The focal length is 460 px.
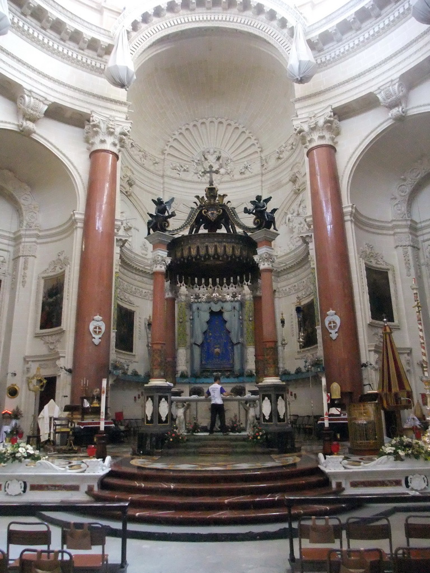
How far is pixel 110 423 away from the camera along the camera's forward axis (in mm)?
12906

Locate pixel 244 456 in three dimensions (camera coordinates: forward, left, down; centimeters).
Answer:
(949, -61, 348)

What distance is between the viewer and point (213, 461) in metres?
8.88

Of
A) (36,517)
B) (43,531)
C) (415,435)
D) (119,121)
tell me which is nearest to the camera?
(43,531)

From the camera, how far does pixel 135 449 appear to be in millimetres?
10742

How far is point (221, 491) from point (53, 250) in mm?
11995

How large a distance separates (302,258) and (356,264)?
10.9ft

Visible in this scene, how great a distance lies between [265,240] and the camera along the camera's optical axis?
486 inches

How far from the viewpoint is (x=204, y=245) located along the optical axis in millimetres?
12141

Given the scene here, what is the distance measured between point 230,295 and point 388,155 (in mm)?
8345

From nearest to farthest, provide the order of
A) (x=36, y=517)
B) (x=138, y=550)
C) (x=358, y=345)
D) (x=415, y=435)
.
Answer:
(x=138, y=550) < (x=36, y=517) < (x=415, y=435) < (x=358, y=345)

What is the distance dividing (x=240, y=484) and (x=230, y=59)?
1788 cm

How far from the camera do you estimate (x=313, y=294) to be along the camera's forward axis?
51.1 ft

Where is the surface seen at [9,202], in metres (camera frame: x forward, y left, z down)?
(16.95, 7.49, -3.05)

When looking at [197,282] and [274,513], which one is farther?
[197,282]

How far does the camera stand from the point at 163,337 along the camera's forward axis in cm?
1149

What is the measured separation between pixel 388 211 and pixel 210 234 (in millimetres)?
7846

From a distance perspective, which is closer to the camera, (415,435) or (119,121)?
(415,435)

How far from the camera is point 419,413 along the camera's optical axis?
1371 cm

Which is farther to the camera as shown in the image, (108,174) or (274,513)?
(108,174)

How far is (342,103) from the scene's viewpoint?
15.6 metres

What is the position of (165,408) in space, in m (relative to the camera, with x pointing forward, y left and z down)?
(10.70, 1.14, 2.81)

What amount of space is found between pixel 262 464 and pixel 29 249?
39.6 feet
